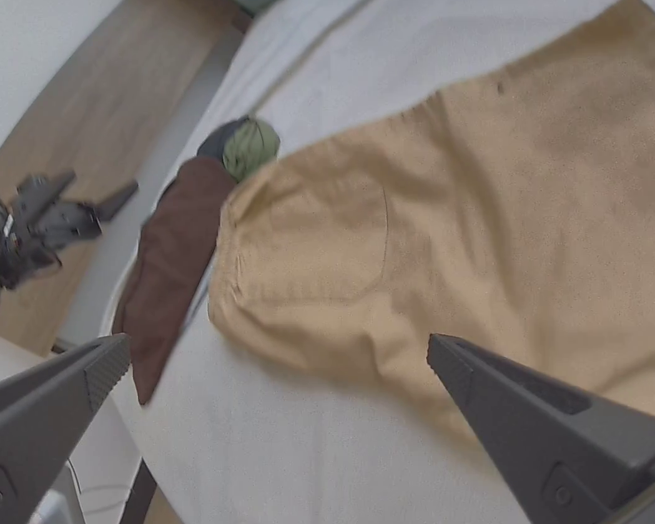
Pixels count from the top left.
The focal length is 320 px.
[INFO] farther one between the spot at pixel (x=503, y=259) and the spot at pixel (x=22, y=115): spot at pixel (x=22, y=115)
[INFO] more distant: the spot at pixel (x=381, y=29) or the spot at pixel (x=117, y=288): spot at pixel (x=117, y=288)
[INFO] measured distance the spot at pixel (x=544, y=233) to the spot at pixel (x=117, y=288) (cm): 88.4
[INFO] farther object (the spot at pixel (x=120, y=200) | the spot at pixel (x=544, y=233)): spot at pixel (x=120, y=200)
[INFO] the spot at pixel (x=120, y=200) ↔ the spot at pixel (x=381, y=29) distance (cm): 43.7
